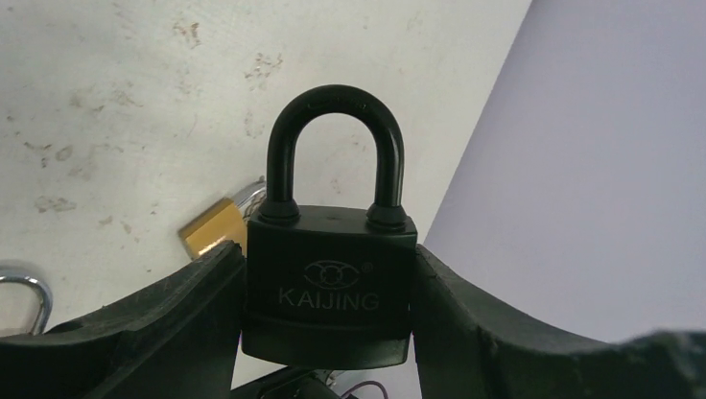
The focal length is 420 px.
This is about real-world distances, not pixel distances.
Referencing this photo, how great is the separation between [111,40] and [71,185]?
0.09 m

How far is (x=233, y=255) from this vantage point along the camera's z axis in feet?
0.41

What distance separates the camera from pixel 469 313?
3.29 inches

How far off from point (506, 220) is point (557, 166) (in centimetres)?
12.7

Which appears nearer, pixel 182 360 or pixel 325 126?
pixel 182 360

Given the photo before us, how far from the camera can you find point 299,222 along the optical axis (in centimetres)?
12.5

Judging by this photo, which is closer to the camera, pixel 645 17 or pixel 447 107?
pixel 447 107

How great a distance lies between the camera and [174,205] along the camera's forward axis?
0.31 meters

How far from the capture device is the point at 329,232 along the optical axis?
0.12 meters

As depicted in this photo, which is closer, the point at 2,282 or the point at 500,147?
the point at 2,282

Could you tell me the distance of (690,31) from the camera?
0.66m

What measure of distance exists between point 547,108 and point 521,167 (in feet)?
0.37

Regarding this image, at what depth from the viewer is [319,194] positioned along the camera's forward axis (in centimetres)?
45.4

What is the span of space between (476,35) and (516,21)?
0.502ft

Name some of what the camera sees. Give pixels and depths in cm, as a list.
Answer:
- black padlock (328,289): 12.3 cm

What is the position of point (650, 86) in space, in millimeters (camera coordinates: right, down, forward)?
(478, -181, 677)

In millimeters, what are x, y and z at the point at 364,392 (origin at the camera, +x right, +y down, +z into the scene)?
(23, 416, 888)

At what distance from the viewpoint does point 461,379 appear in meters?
0.07
